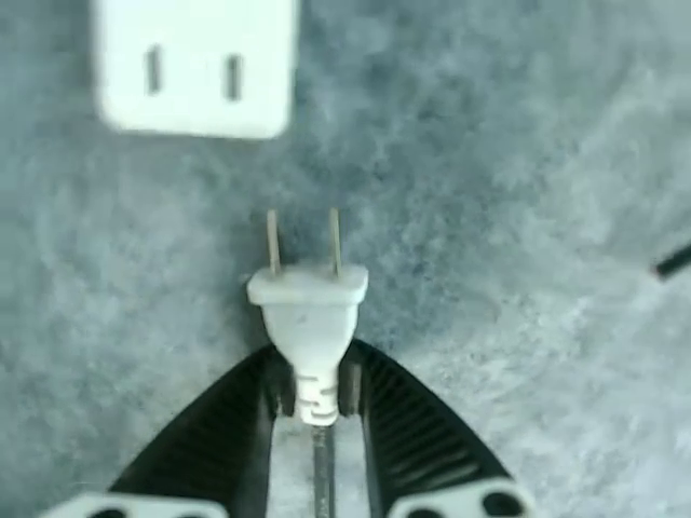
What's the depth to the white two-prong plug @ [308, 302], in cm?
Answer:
Approximately 11.4 cm
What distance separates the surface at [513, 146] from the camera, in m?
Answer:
Approximately 0.117 m
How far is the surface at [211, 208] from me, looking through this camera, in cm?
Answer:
Approximately 11.9 cm
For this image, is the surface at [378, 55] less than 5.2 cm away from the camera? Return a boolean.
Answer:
False
